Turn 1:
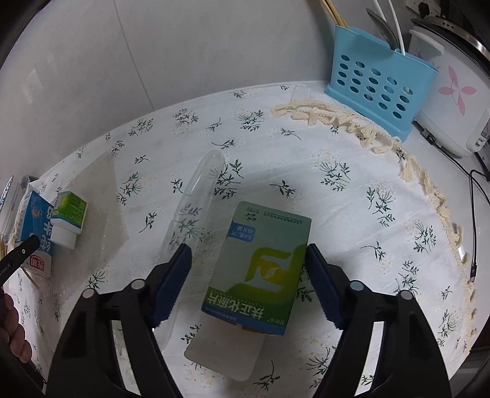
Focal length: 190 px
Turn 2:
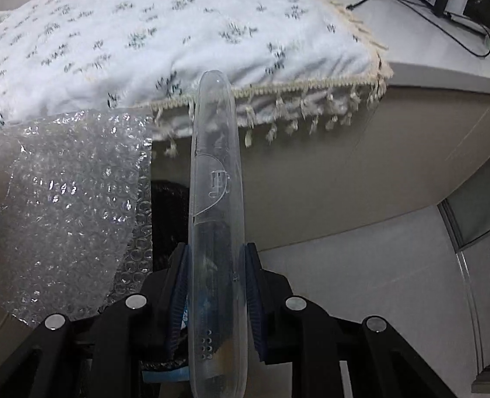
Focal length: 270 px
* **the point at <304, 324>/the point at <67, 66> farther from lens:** the point at <67, 66>
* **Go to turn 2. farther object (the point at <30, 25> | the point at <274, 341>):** the point at <30, 25>
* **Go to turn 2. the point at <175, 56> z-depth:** 22.0 cm
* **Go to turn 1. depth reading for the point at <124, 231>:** 16.6 cm
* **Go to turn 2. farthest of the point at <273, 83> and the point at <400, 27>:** the point at <400, 27>
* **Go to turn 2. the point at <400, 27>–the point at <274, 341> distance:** 45.0 cm
